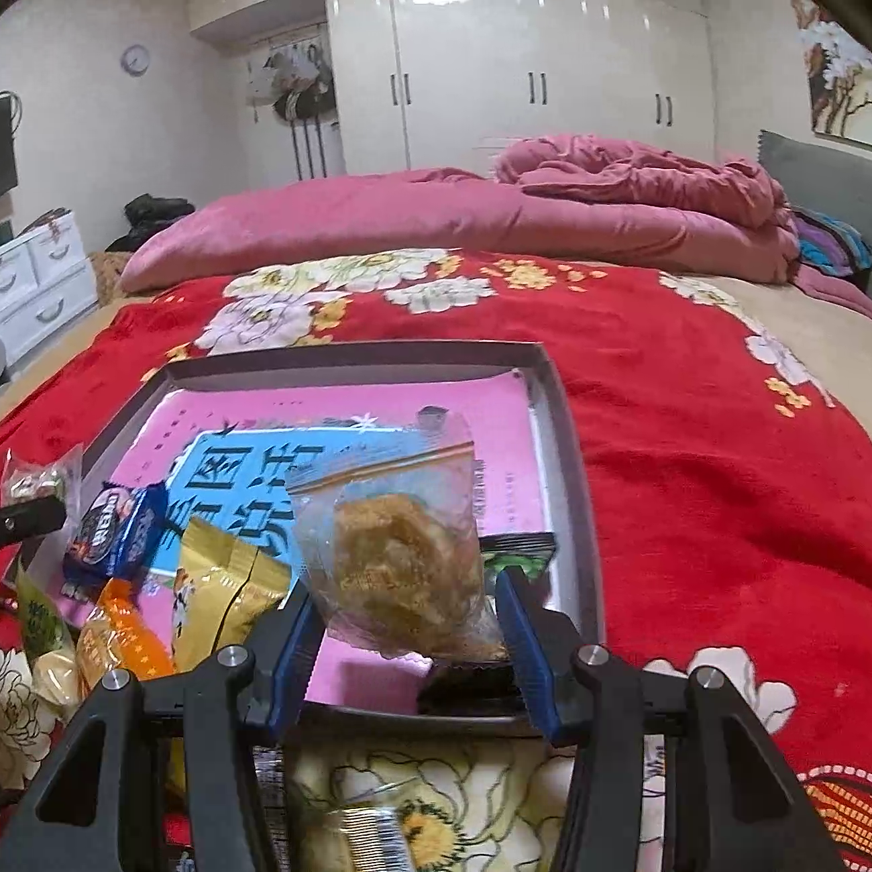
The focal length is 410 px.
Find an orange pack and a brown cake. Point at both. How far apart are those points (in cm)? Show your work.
Orange pack: at (121, 636), depth: about 9.3 cm
Brown cake: at (399, 549), depth: about 9.6 cm
Gap across the image: about 9.0 cm
Depth gap = 9.6 - 9.3 = 0.3 cm
Total distance = sqrt(gap across the image^2 + depth gap^2) = sqrt(9.0^2 + 0.3^2) = 9.0 cm
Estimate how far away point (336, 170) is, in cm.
253.3
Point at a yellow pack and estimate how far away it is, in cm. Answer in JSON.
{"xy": [217, 596], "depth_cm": 9.8}
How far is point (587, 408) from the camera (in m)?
0.25
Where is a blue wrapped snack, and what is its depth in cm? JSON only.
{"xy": [114, 529], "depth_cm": 17.6}
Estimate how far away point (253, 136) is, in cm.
230.4
